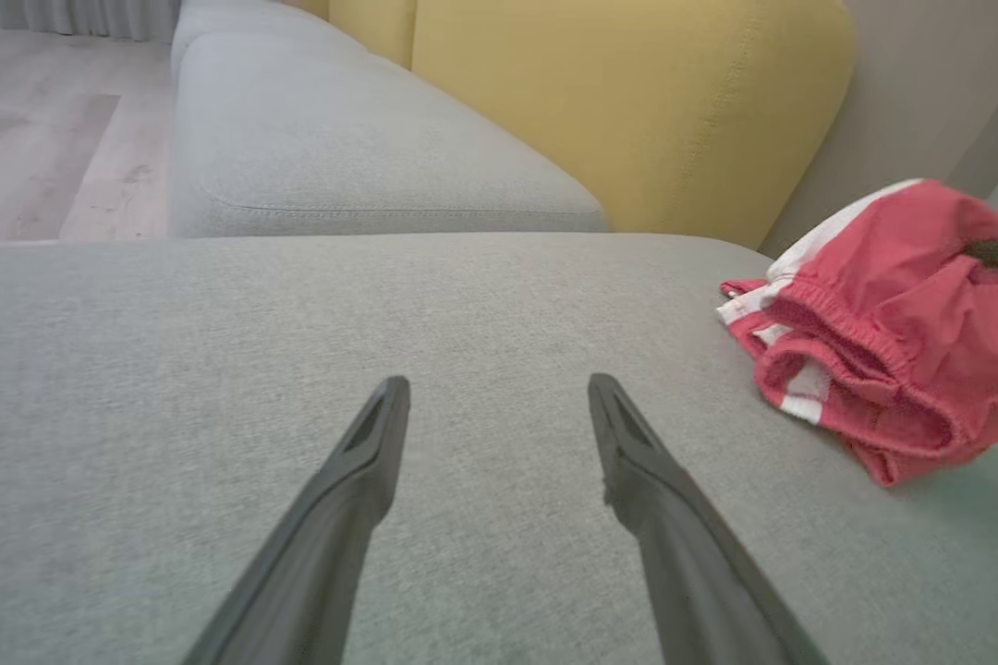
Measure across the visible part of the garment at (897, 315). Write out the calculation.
Actual size ≈ 15.1 cm
Edges: (834, 214), (982, 450)
Apparent size = √((982 - 834)² + (450 - 214)²) = 279 px
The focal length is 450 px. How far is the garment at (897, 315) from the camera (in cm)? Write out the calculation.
Distance = focal length · actual size / apparent size = 450 · 15.1 / 279 = 24.4 cm
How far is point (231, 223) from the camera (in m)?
0.43
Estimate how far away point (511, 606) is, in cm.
14.3
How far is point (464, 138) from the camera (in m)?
0.67
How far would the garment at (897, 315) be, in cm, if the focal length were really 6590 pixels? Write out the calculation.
Distance = focal length · actual size / apparent size = 6590 · 15.1 / 279 = 356.7 cm
